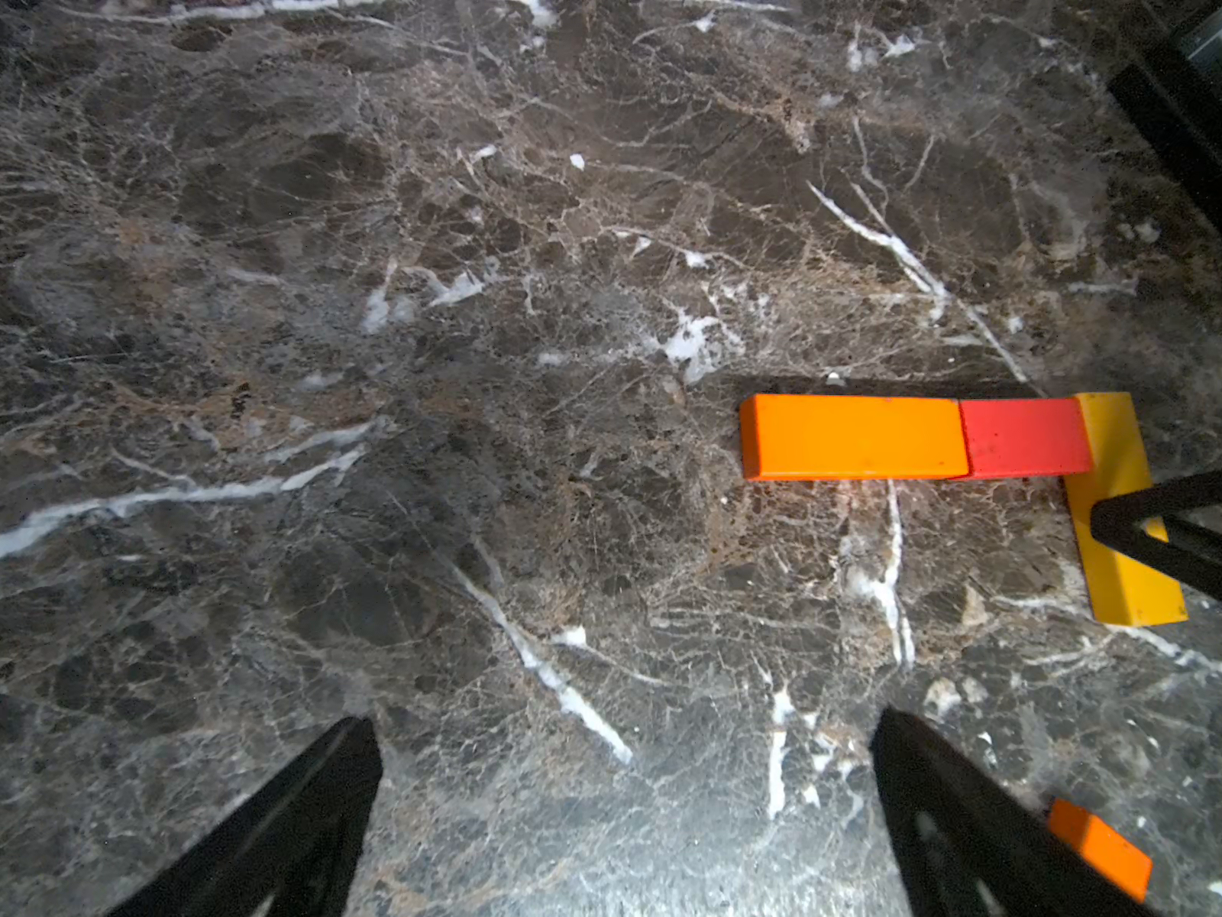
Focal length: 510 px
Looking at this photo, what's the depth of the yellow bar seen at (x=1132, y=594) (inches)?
8.1 inches

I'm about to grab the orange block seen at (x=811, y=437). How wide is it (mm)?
30 millimeters

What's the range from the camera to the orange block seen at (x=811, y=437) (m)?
0.191 meters

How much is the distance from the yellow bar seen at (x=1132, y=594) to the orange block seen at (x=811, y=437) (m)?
0.146 meters

